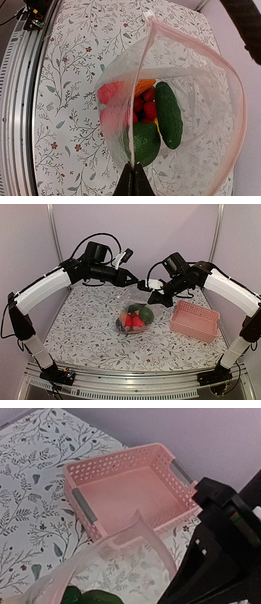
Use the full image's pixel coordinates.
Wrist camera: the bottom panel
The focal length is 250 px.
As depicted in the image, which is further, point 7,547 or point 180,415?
point 180,415

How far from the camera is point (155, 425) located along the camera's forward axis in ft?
2.29

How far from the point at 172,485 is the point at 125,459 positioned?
14.5 centimetres

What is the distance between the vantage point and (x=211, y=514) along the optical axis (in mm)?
145

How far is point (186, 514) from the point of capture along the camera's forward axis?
1.807 ft

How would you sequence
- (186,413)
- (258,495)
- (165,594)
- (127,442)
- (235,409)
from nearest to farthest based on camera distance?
(258,495), (165,594), (235,409), (186,413), (127,442)

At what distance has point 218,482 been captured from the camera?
15.4 centimetres

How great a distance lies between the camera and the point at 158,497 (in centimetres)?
63.6

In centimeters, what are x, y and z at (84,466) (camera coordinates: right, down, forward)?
(-10.1, -8.7, 53.0)

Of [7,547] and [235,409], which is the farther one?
[235,409]

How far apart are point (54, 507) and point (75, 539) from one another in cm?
9.0

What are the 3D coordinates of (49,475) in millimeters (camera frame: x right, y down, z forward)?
(-192, -73, 563)

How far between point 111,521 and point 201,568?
395mm

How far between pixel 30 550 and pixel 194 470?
0.52m

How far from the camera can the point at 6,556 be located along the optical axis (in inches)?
16.48

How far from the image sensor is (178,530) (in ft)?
1.96

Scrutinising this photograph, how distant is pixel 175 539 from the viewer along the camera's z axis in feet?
1.90
